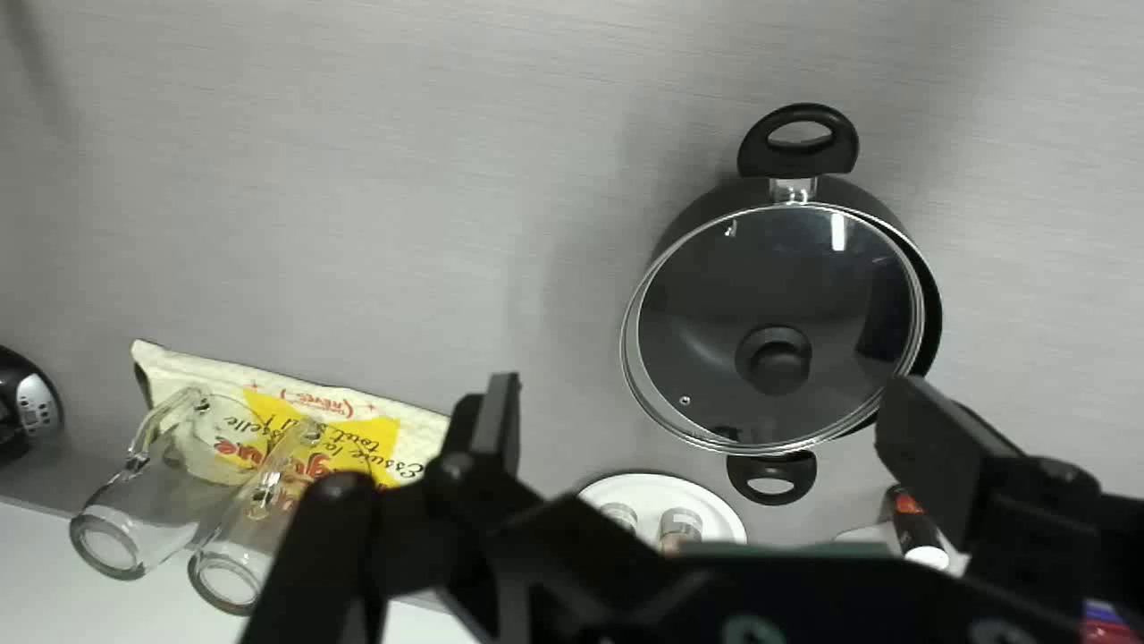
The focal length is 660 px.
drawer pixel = Drawer not visible.
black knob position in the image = (779,362)
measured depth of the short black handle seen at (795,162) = 47.2 cm.
